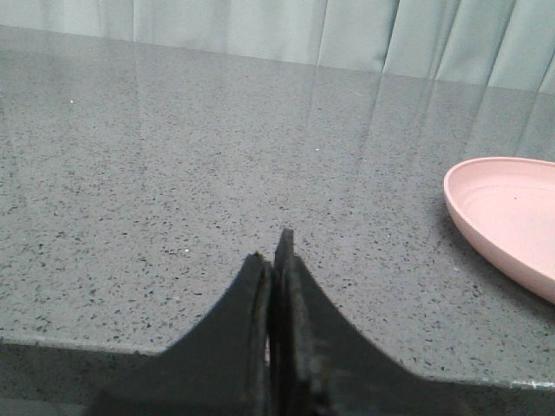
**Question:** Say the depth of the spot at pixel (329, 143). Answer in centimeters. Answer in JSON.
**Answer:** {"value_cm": 42}

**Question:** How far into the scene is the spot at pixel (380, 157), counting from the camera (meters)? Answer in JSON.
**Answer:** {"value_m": 0.40}

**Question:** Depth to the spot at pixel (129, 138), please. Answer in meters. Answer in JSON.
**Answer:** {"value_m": 0.37}

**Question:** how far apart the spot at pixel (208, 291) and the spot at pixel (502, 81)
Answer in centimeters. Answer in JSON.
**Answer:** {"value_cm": 74}

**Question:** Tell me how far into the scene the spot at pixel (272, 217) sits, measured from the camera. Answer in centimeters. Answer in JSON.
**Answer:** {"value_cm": 28}

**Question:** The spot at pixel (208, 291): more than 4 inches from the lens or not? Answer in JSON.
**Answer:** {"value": true}

